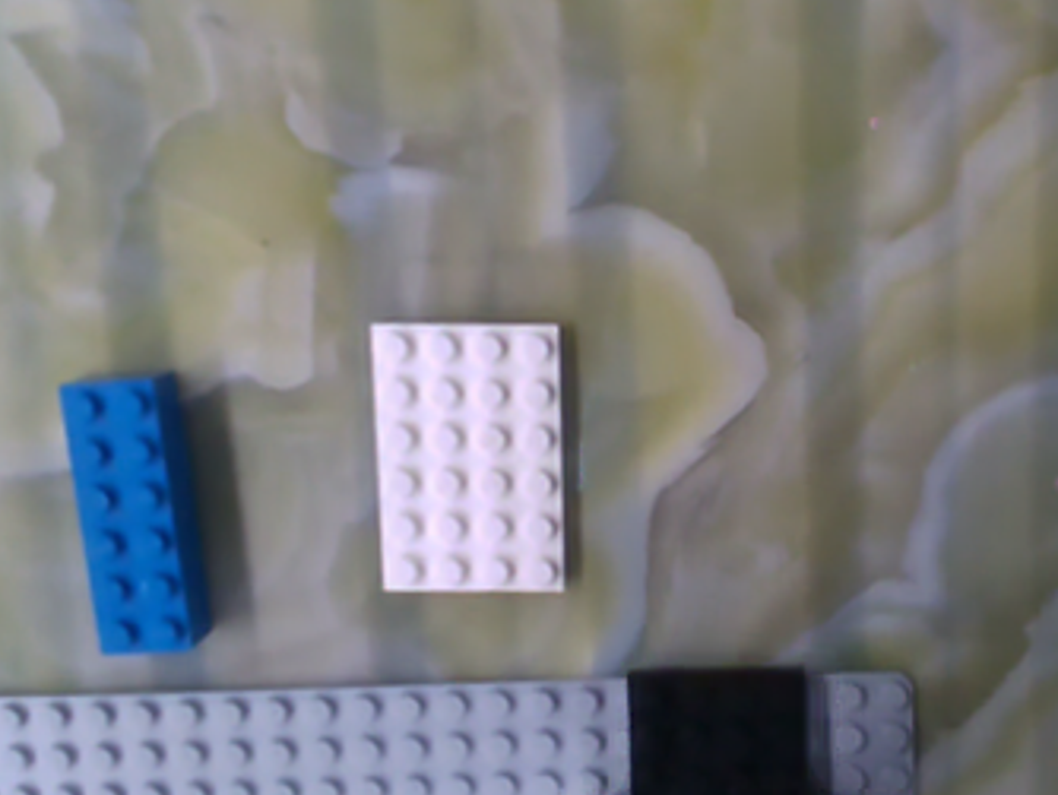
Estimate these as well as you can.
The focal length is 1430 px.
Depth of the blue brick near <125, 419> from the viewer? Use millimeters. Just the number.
239
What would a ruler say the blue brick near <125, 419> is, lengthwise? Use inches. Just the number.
2
